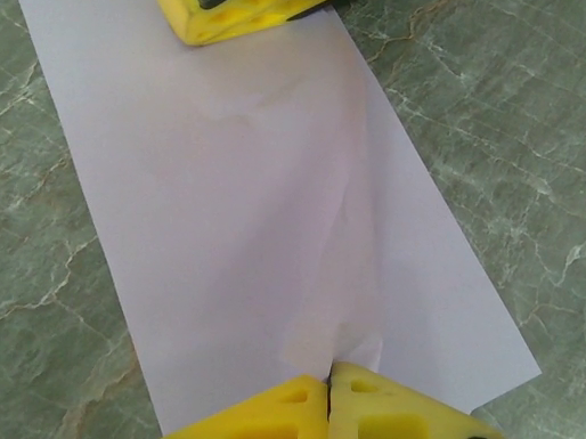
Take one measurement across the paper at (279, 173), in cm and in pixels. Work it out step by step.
Real span ~ 9.9 cm
Opposite edges: (98, 234), (405, 132)
Span in the image = sqrt((405 - 98)**2 + (234 - 132)**2) = 324 px
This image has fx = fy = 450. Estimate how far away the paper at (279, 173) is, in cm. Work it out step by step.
Distance from the camera = focal length * real span / span in the image = 450 * 9.9 / 324 = 13.8 cm
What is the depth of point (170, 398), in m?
0.118
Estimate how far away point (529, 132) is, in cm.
14.5
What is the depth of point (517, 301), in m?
0.127
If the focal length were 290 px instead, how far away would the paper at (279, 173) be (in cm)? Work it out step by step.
Distance from the camera = focal length * real span / span in the image = 290 * 9.9 / 324 = 8.9 cm
